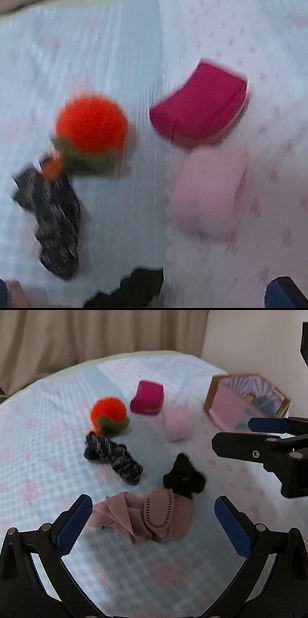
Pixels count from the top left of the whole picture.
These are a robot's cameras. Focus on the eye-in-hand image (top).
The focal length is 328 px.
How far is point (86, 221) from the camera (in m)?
0.29
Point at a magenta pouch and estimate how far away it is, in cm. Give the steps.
Position in the image: (199, 110)
Edges: (181, 84), (227, 133)
Span in pixels = √((227 − 181)² + (133 − 84)²) = 67 px
Physical span ≈ 6.8 cm
Distance from the camera = focal length × physical span / span in pixels = 328 × 6.8 / 67 = 33.3 cm
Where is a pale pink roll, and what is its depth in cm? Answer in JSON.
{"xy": [211, 192], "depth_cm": 24.3}
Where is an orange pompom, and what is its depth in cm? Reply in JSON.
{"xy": [91, 132], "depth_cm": 30.2}
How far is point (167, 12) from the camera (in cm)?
50.0
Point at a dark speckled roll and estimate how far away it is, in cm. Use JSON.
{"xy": [54, 220], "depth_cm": 26.8}
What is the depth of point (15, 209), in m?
0.32
